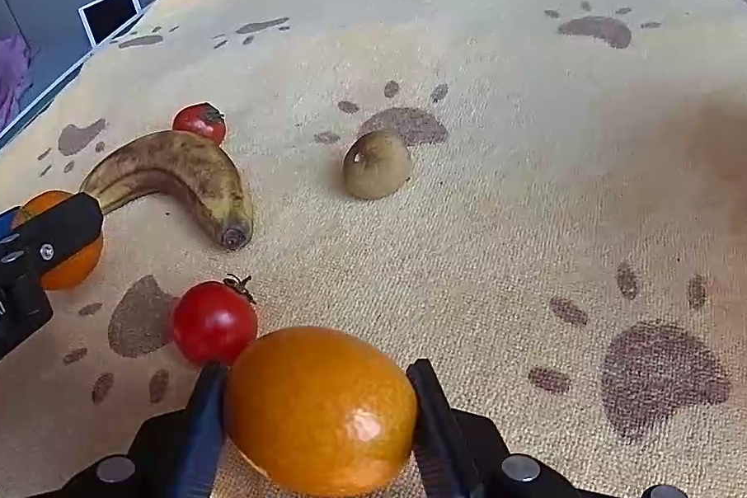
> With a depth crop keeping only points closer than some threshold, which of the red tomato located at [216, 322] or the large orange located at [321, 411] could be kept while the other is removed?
the large orange
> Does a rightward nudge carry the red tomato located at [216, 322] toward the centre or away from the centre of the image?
toward the centre
